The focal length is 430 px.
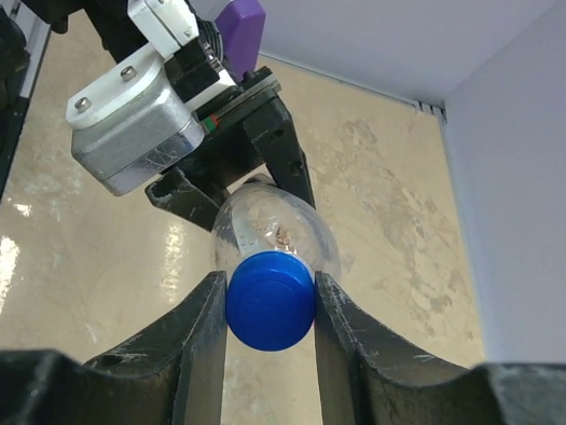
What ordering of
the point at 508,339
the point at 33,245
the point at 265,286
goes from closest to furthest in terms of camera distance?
the point at 265,286 → the point at 33,245 → the point at 508,339

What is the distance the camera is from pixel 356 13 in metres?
0.739

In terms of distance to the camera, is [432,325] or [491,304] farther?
[491,304]

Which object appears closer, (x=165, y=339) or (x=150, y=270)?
(x=165, y=339)

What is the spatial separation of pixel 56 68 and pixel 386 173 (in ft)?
1.754

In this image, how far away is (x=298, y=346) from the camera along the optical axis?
1.789 feet

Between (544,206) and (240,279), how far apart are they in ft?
2.253

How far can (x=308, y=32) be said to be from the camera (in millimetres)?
773

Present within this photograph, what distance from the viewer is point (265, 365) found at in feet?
1.695

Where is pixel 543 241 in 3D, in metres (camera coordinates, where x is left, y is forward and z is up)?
(-0.407, 0.661, -0.045)

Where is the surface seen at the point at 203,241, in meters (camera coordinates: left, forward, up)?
(0.105, 0.554, -0.038)

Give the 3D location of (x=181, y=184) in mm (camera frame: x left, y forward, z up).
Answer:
(49, 203, 13)

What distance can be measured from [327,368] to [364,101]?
0.757m

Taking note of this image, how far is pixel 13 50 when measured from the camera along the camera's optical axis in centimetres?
41.7

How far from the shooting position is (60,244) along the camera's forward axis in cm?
47.7

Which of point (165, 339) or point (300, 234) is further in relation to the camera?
point (300, 234)

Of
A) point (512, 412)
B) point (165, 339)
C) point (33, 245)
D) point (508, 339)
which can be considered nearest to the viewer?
point (512, 412)

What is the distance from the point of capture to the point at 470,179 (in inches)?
32.15

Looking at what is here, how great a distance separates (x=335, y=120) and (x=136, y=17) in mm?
638

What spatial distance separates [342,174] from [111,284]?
0.398 meters

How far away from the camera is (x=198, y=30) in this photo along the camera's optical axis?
0.152m

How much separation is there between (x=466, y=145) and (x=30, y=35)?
0.762 metres

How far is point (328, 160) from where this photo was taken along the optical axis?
2.315ft
